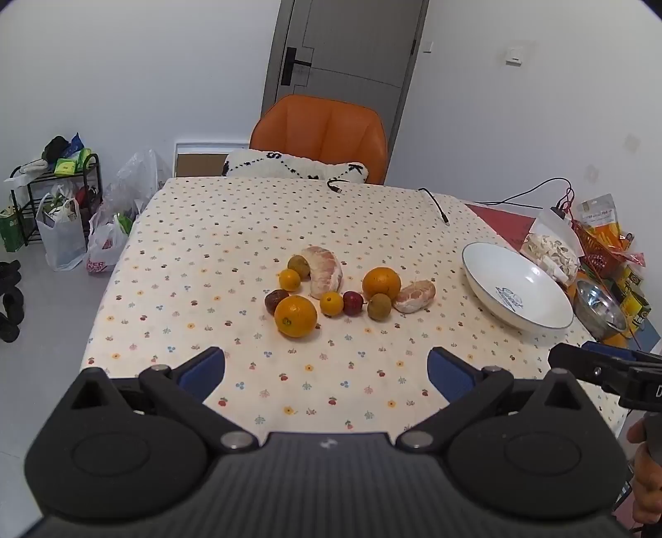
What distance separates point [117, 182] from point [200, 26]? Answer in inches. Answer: Approximately 38.0 in
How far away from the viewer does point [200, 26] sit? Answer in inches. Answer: Approximately 45.1 in
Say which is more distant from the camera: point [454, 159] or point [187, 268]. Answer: Point [454, 159]
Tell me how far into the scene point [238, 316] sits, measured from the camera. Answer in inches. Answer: Approximately 11.8 in
